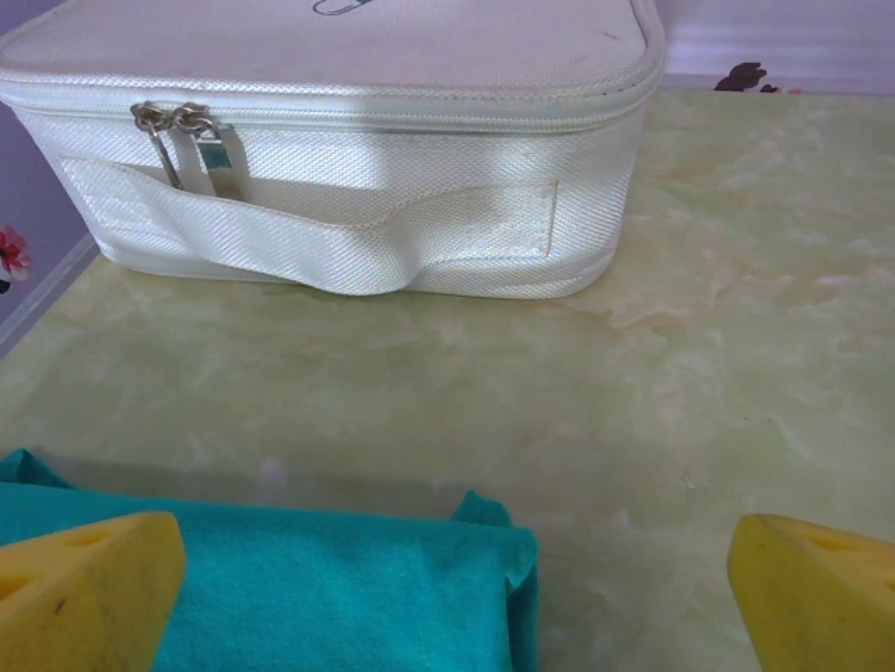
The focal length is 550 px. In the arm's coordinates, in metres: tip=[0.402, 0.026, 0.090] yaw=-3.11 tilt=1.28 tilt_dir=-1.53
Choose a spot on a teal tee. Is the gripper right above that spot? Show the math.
Teal tee: at (308, 588)
Where the gripper would land: (457, 582)
Offset right in the image ≈ -0.034 m
Offset up in the image ≈ 0.000 m
Image right, in the arm's axes = (cos(yaw), sin(yaw)) = (cos(-3.11), sin(-3.11)) = (-1.000, -0.032)
Image up, in the arm's axes = (-sin(yaw), cos(yaw)) = (0.032, -1.000)
Move = offset right × image right + offset up × image up = -0.034 × (-1.000, -0.032) + 0.000 × (0.032, -1.000) = (0.034, 0.001) m
Goal = tip + move = (0.402, 0.026) + (0.034, 0.001) = (0.436, 0.027) m
Distance to move = √(0.034² + 0.001²) = 0.034 m
Lined up (within 0.02 m)? 0.034 ≥ 0.02, so no
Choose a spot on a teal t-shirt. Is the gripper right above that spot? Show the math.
Teal t-shirt: at (280, 588)
Where the gripper would land: (457, 582)
Offset right in the image ≈ -0.041 m
Offset up in the image ≈ 0.000 m
Image right, in the arm's axes = (cos(yaw), sin(yaw)) = (cos(-3.11), sin(-3.11)) = (-1.000, -0.032)
Image up, in the arm's axes = (-sin(yaw), cos(yaw)) = (0.032, -1.000)
Move = offset right × image right + offset up × image up = -0.041 × (-1.000, -0.032) + 0.000 × (0.032, -1.000) = (0.041, 0.001) m
Goal = tip + move = (0.402, 0.026) + (0.041, 0.001) = (0.443, 0.027) m
Distance to move = √(0.041² + 0.001²) = 0.041 m
Lined up (within 0.02 m)? 0.041 ≥ 0.02, so no
